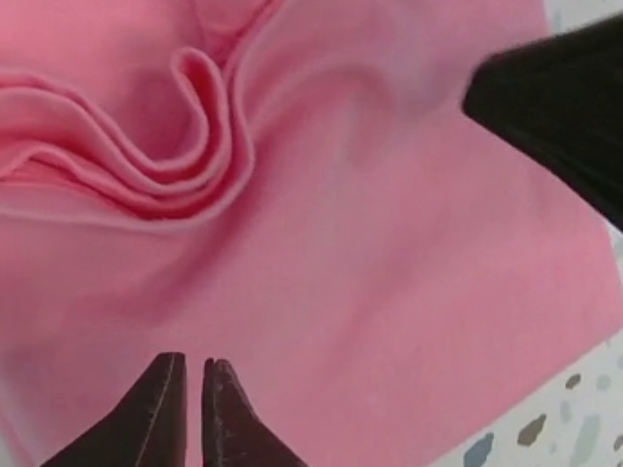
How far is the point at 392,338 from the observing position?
9.57 inches

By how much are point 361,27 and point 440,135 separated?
4.8cm

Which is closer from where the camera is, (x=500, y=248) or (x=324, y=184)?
(x=324, y=184)

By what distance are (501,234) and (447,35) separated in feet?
0.240

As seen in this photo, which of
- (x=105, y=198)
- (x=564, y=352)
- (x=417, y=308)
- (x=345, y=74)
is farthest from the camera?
(x=564, y=352)

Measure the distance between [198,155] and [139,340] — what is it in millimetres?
55

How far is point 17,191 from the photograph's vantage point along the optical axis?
0.520 feet

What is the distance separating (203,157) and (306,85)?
0.140 feet

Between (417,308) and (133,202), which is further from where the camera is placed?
(417,308)

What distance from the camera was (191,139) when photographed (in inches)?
7.00

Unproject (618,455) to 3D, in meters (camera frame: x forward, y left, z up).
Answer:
(0.360, -0.151, -0.110)

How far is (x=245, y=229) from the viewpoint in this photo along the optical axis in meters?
0.196

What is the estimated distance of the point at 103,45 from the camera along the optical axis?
0.616 ft

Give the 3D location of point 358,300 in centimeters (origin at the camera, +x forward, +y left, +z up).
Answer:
(23.3, -1.5, -2.2)

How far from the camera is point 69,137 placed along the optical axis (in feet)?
0.528

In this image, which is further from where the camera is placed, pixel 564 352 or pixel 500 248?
pixel 564 352

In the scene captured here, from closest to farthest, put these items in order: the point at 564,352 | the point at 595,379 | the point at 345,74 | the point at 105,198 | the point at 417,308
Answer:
1. the point at 105,198
2. the point at 345,74
3. the point at 417,308
4. the point at 564,352
5. the point at 595,379

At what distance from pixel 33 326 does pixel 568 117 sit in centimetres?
13.6

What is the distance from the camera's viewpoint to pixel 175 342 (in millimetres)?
193

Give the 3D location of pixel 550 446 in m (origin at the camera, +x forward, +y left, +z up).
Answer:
(0.330, -0.108, -0.097)

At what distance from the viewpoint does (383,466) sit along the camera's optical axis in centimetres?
25.1

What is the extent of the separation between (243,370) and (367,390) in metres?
0.051

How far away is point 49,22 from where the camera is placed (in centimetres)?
18.0
